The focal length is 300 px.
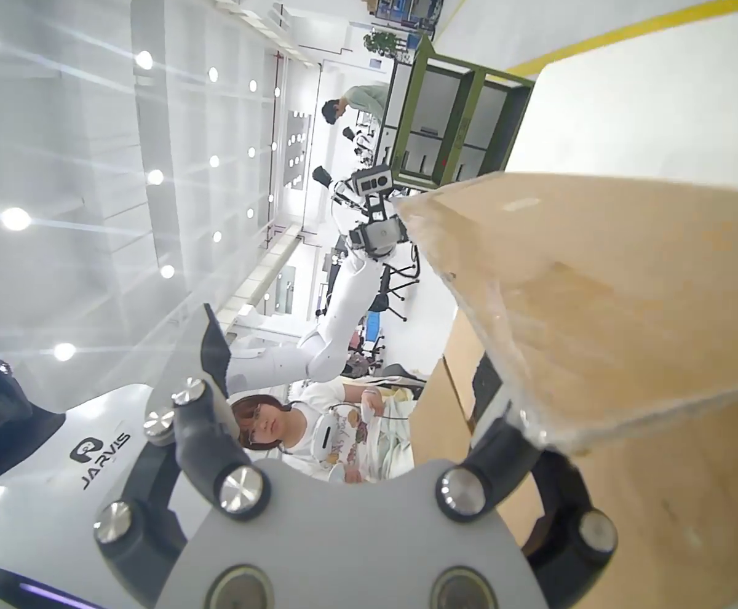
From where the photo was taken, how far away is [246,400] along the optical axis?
1.09 m

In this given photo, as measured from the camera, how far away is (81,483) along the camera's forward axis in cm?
30.4

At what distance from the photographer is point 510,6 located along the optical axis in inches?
80.33

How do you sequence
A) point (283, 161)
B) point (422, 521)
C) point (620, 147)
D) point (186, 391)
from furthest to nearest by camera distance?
point (283, 161)
point (620, 147)
point (186, 391)
point (422, 521)

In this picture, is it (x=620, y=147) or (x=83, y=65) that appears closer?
(x=620, y=147)

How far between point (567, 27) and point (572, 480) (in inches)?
86.80

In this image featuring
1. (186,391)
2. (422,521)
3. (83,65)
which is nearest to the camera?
(422,521)

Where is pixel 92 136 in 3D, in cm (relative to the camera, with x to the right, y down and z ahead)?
(-331.9, -199.2, 311.6)

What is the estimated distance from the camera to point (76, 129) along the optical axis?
9.572 feet

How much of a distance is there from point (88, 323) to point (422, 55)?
15.926ft

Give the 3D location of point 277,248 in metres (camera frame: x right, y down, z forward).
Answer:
(-2.262, -1.323, 6.912)

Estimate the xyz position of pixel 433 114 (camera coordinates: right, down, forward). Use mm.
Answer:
(380, -1156, 1691)

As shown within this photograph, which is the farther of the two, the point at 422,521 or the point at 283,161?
the point at 283,161

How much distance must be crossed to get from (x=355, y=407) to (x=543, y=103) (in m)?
1.15

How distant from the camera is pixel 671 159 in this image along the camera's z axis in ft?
0.89

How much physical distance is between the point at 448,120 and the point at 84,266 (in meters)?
4.54

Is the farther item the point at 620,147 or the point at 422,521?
the point at 620,147

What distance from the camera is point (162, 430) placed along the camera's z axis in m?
0.07

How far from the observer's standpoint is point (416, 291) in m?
3.37

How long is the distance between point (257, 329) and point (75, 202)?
3554 millimetres

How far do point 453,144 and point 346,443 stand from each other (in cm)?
166.4

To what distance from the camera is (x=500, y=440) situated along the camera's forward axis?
0.07 meters

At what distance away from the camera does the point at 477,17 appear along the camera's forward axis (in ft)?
9.01
